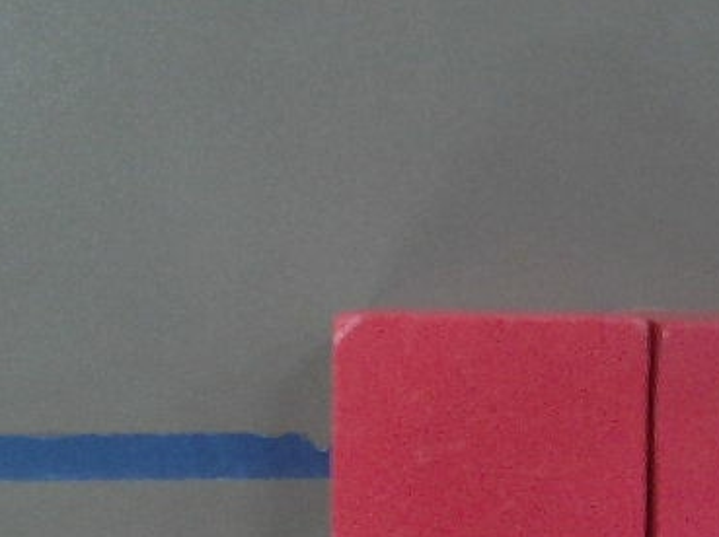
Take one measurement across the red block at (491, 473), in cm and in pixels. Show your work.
Physical span ~ 4.9 cm
Endpoints: (333, 470), (643, 476)
Apparent span = sqrt((643 - 333)**2 + (476 - 470)**2) = 310 px
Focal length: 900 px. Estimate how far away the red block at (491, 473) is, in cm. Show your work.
Depth = focal length * physical span / apparent span = 900 * 4.9 / 310 = 14.2 cm
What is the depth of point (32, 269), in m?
0.19
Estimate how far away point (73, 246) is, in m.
0.19
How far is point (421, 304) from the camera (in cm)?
19.0
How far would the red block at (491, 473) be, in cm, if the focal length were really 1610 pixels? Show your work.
Depth = focal length * physical span / apparent span = 1610 * 4.9 / 310 = 25.4 cm
